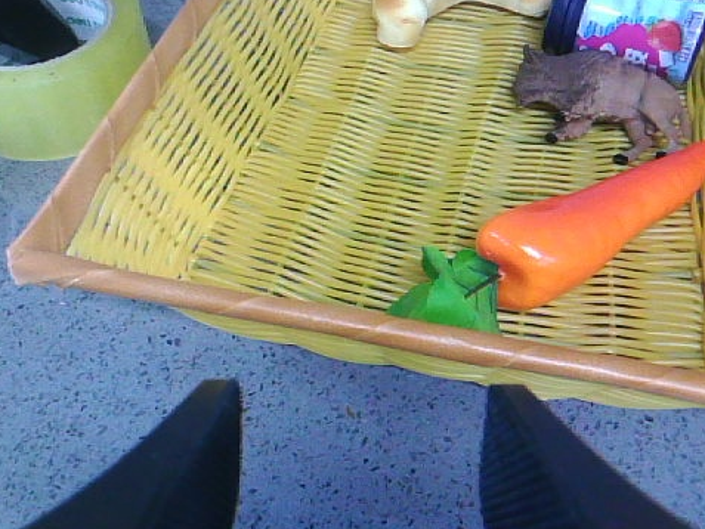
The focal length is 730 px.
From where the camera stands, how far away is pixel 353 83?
15.91 inches

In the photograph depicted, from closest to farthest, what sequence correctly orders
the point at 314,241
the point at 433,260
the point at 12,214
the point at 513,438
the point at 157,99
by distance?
the point at 513,438 < the point at 433,260 < the point at 157,99 < the point at 314,241 < the point at 12,214

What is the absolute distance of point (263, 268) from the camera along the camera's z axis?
0.323 m

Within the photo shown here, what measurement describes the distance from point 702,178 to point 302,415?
208 millimetres

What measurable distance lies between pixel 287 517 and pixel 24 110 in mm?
238

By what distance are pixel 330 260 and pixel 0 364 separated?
0.145 meters

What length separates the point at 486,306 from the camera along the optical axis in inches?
9.86

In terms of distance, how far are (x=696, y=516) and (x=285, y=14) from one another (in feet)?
1.018

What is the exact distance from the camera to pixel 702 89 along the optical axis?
0.384 m

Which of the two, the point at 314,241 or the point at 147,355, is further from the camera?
the point at 314,241

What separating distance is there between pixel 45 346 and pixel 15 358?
0.040ft

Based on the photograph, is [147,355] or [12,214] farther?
[12,214]

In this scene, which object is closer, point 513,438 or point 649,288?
point 513,438

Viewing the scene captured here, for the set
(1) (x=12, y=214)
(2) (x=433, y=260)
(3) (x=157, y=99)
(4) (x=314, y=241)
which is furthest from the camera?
(1) (x=12, y=214)

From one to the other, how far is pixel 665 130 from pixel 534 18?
12.3cm

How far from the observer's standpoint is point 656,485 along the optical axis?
0.888 feet

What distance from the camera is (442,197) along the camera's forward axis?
34.9 cm

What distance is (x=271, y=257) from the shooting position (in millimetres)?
327

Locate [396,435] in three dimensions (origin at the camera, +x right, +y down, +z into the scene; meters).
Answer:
(0.017, 0.067, 0.285)

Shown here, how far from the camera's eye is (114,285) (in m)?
0.240

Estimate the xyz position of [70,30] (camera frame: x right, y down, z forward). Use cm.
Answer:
(-15.2, -12.6, 39.6)

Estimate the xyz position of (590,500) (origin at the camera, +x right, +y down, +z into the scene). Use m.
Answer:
(0.026, 0.026, 0.080)

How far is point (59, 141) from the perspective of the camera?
1.251 ft
